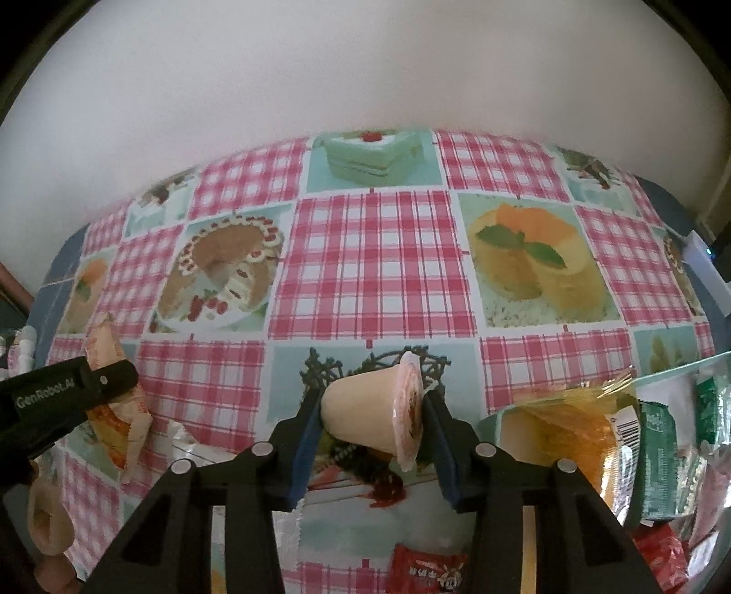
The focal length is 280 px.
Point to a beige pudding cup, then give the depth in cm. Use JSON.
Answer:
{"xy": [366, 418], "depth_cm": 9.2}

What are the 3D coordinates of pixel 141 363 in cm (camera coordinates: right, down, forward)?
(-17.8, 3.2, 16.3)

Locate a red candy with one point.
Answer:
(425, 571)

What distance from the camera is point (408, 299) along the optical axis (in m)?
0.166

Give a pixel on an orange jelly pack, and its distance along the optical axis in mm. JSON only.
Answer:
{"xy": [567, 434], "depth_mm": 87}

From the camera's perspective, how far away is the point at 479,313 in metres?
0.158

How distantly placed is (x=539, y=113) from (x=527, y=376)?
0.992 ft

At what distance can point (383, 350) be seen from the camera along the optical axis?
15.3 cm

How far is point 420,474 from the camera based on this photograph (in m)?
0.122

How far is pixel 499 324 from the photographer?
0.504ft

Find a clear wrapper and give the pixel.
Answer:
[192, 448]

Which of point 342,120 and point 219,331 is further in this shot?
point 342,120

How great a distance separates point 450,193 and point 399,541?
0.770ft

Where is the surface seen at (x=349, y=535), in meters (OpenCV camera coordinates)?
(-0.010, 0.105, 0.109)

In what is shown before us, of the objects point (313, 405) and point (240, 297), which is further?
point (240, 297)

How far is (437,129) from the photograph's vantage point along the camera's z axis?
23.4cm

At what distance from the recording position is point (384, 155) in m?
0.217

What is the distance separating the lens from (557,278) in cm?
16.4

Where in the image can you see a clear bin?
[676,366]

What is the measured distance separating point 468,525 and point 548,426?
0.063 meters

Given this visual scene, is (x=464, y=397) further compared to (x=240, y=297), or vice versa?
(x=240, y=297)

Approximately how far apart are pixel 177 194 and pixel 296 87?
174mm
